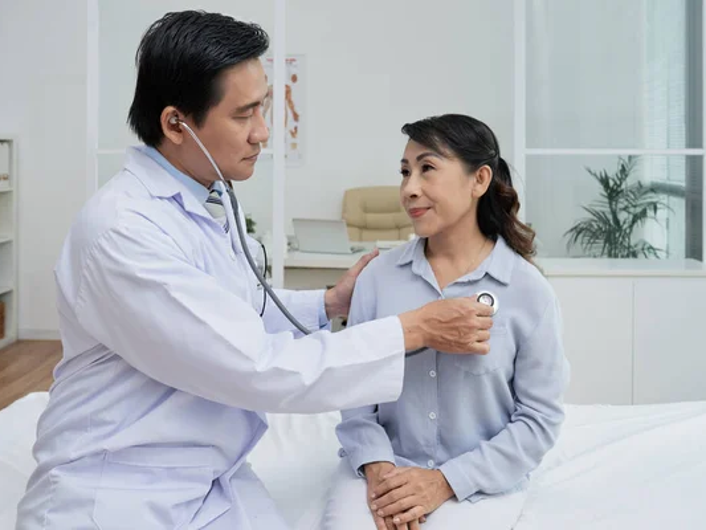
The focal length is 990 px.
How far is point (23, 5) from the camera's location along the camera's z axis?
19.9ft

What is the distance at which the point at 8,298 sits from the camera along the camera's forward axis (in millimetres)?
5928

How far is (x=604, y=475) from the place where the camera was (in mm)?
1982

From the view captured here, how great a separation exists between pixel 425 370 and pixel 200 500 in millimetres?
486

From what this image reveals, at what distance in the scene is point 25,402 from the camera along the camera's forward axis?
246cm

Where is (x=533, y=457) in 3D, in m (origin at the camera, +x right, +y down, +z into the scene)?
(0.33, 0.35, 1.80)

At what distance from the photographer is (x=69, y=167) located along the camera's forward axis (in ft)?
19.9

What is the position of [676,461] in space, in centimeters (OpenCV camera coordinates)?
(66, 40, 202)

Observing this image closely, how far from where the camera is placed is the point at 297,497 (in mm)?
1917

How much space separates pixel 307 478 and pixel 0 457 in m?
0.66

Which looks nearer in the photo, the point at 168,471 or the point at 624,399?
the point at 168,471

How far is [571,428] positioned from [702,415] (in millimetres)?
300

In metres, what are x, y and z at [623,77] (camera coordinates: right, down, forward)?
(1.16, -0.81, 4.24)

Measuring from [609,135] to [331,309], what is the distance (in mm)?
2538

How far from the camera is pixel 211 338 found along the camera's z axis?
4.80 feet

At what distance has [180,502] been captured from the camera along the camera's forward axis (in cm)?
156

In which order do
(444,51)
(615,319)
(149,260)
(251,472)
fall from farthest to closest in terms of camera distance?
1. (444,51)
2. (615,319)
3. (251,472)
4. (149,260)

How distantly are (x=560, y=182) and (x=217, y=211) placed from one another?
2781 millimetres

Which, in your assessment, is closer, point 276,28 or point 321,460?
point 321,460

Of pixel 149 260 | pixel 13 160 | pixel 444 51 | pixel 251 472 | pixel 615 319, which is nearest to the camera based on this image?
pixel 149 260

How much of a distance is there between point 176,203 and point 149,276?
220mm

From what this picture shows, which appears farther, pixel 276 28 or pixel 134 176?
pixel 276 28

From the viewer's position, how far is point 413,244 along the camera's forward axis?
2015mm
